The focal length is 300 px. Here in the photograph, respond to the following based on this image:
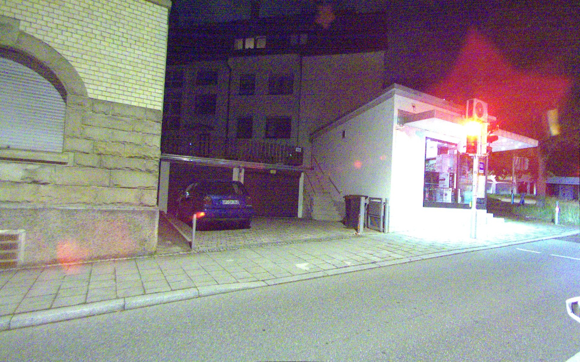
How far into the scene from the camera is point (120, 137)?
5363 millimetres

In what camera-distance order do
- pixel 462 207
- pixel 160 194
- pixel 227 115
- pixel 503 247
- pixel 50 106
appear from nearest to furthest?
1. pixel 50 106
2. pixel 503 247
3. pixel 462 207
4. pixel 160 194
5. pixel 227 115

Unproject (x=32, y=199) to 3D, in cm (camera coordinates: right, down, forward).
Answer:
(-414, 25, 473)

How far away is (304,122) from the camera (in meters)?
17.5

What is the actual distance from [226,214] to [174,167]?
5.03 m

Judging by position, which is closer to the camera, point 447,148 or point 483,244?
point 483,244

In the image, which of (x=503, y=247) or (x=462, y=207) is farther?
(x=462, y=207)

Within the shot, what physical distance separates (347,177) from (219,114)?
10.8m

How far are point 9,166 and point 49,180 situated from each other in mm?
529

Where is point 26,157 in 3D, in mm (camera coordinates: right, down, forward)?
(-4184, -389, 4686)

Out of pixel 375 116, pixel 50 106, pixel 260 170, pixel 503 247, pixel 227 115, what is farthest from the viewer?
pixel 227 115

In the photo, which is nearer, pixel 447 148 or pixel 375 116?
pixel 375 116

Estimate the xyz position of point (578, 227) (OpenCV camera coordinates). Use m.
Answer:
(10.36, 1.56, 10.77)

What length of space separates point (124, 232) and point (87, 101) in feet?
7.36

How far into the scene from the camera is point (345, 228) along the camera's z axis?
892cm

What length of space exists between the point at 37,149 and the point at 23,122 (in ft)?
1.53

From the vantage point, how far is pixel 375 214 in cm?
910

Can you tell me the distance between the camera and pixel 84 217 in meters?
5.02

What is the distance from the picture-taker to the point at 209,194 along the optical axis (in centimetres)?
791

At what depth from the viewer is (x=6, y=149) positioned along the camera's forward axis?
4532mm

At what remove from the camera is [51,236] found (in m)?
4.81

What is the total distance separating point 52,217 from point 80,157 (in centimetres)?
103

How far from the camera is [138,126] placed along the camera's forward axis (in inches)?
216
